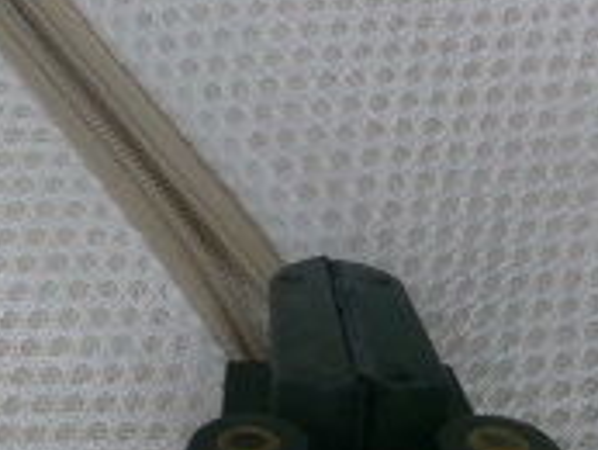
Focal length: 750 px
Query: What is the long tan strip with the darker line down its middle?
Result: It looks like a zipper with tan fabric edges.
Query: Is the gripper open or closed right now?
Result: The gripper looks closed, with its two dark fingers pressed together.
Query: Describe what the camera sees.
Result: A white mesh fabric covered in small holes fills most of the view. A tan strip with a darker line along its middle, which looks like a zipper, runs down from the upper left. The dark gripper is at the bottom, right by the lower end of the strip.
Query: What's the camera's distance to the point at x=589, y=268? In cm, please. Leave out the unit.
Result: 11.3
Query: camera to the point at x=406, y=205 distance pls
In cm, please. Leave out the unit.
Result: 11.6
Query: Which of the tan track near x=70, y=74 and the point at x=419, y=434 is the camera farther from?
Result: tan track near x=70, y=74
